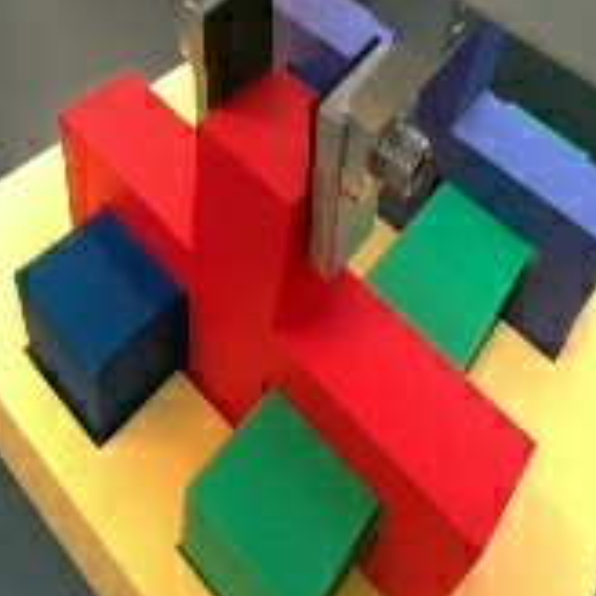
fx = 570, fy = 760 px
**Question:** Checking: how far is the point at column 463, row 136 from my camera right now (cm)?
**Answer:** 21.0 cm

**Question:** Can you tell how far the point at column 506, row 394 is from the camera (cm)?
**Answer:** 20.8 cm

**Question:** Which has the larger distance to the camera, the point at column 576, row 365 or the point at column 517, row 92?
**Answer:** The point at column 517, row 92

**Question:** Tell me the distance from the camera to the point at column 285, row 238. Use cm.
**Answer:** 12.8 cm

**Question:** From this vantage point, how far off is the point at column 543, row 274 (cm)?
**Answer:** 21.0 cm

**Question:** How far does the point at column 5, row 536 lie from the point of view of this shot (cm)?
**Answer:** 20.0 cm

